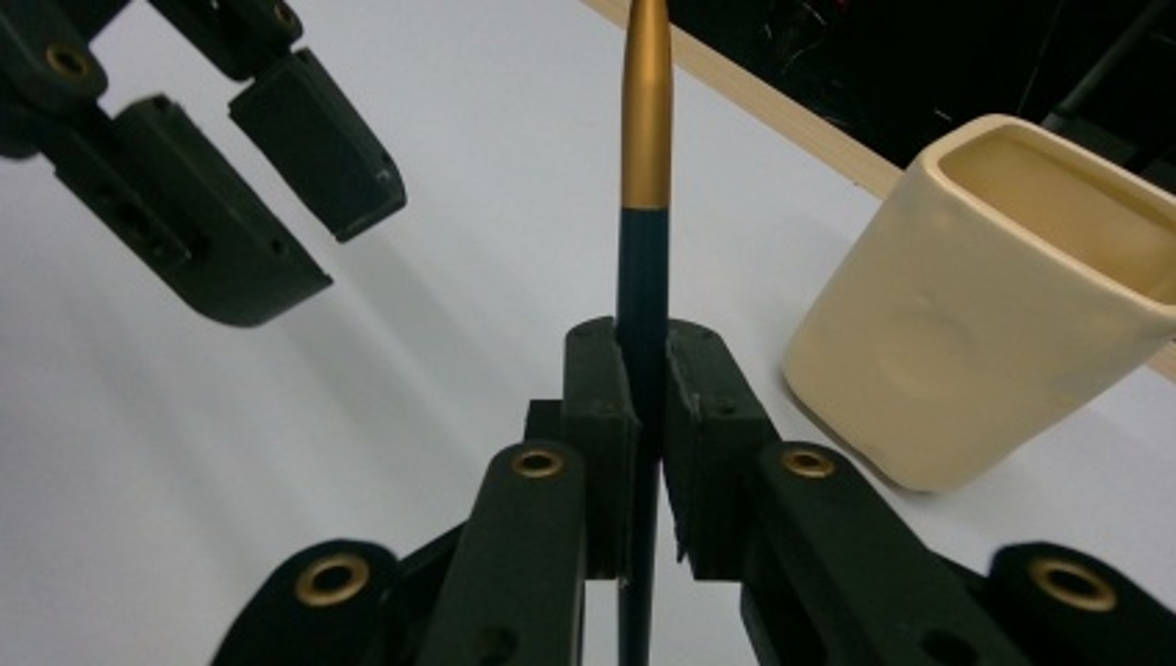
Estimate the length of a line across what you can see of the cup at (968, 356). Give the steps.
True size ≈ 13.2 cm
Opposite edges: (885, 476), (1104, 162)
Size in the image = √((1104 − 885)² + (476 − 162)²) = 383 px
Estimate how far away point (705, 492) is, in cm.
7.5
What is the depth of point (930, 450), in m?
0.212
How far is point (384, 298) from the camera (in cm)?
24.6
